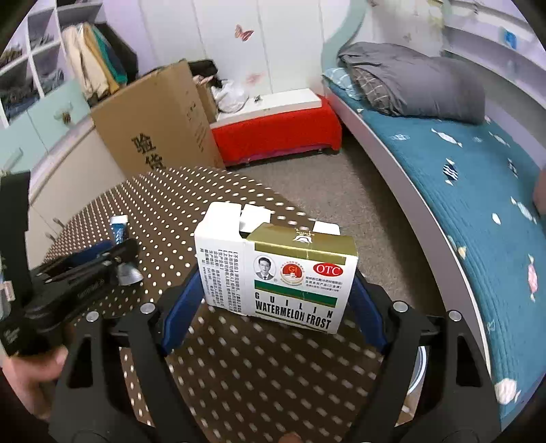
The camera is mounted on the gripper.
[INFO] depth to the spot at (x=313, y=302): 0.088 metres.
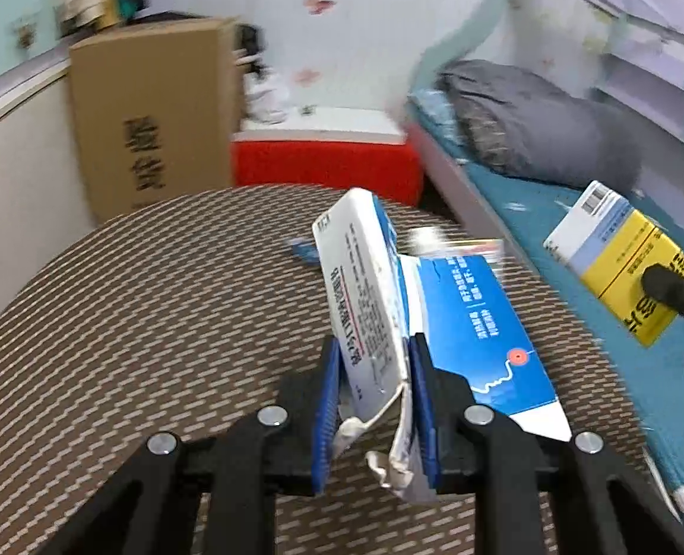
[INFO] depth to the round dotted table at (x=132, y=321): 0.251 metres.
